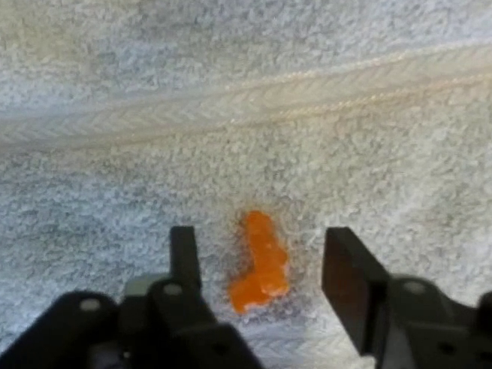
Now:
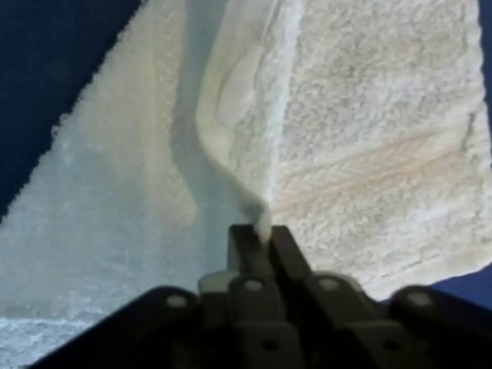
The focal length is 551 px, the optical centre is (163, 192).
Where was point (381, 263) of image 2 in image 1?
out of view
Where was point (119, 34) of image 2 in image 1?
hidden
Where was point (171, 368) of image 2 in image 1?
on the gripper
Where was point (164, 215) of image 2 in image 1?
hidden
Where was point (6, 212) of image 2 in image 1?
hidden
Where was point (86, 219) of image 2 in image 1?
hidden
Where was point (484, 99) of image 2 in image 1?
out of view
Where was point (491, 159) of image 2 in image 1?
out of view
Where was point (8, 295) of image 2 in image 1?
out of view
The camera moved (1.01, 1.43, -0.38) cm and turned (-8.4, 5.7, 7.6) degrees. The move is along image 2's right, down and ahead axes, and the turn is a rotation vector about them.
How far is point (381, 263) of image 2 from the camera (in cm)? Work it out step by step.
Match in image 1: out of view, so can't triangulate
Estimated depth ≈ 24.1 cm
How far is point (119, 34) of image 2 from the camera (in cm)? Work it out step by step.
Match in image 1: hidden, so can't triangulate
Estimated depth ≈ 20.2 cm
